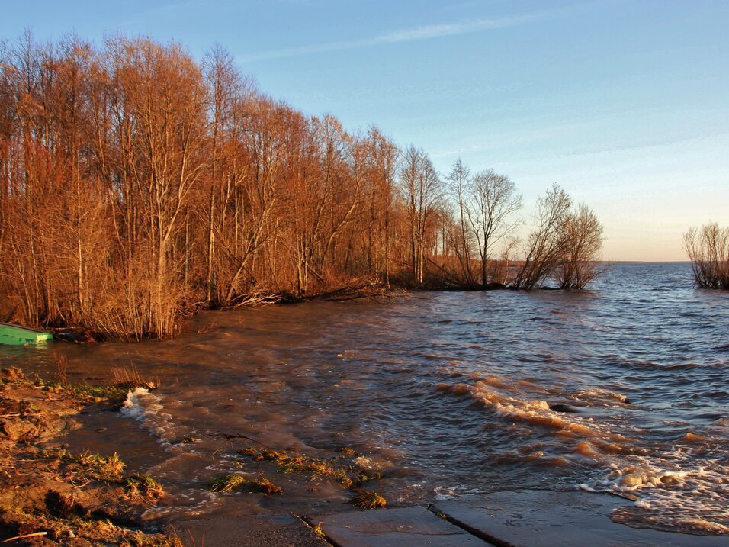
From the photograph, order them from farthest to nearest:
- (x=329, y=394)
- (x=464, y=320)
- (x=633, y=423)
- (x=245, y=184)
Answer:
1. (x=245, y=184)
2. (x=464, y=320)
3. (x=329, y=394)
4. (x=633, y=423)

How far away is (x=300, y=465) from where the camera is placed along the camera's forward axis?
6365 millimetres

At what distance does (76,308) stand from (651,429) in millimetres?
16763

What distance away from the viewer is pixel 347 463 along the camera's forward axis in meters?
6.79

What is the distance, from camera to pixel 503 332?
68.2 feet

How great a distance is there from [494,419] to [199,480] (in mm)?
5021

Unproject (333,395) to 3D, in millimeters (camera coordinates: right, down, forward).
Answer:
(-616, 2428, 10745)

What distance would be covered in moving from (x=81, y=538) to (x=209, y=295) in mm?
21996

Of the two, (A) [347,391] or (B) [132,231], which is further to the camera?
(B) [132,231]

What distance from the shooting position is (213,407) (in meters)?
9.45

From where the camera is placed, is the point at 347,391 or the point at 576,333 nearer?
the point at 347,391

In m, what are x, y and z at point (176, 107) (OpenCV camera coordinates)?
(-7.19, -6.36, 20.58)

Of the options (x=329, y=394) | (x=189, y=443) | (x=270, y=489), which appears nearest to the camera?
(x=270, y=489)

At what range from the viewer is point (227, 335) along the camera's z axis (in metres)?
18.6

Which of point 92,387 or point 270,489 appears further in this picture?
point 92,387

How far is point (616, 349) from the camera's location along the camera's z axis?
16850mm

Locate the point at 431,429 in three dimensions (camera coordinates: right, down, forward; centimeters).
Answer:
(107, 249, 864)

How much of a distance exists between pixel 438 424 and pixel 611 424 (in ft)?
8.98

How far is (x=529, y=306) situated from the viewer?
102ft

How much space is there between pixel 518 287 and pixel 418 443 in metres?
37.9

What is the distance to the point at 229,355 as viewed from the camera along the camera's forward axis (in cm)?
1507

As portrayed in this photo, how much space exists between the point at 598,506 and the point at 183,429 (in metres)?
5.58

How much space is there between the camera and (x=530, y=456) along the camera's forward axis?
7105 millimetres
